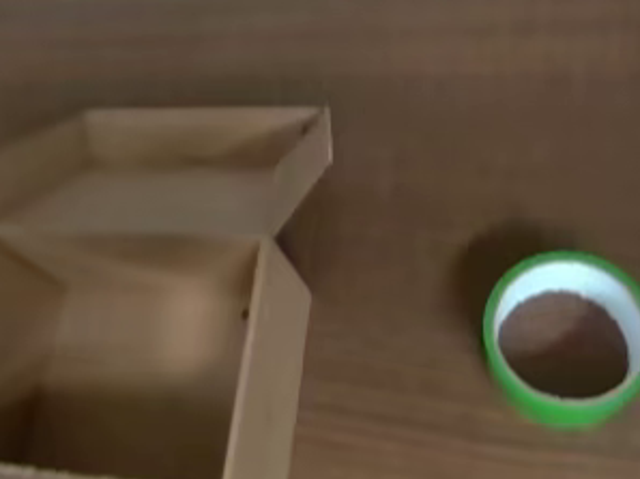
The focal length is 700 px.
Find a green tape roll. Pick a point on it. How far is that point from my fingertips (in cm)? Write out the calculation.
Where the fingertips would meet: at (323, 444), depth: about 9.5 cm
Green tape roll: at (553, 273), depth: about 40.8 cm
Forward = object depth - fingertip depth = 40.8 - 9.5 = 31.3 cm
Right of the fingertips: about 13.4 cm
Down from the fingertips: about 1.5 cm
Distance = sqrt(forward^2 + right^2 + down^2) = sqrt(31.3^2 + 13.4^2 + 1.5^2) = 34.1 cm
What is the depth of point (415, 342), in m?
0.439
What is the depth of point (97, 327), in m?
0.492
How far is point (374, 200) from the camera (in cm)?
49.1
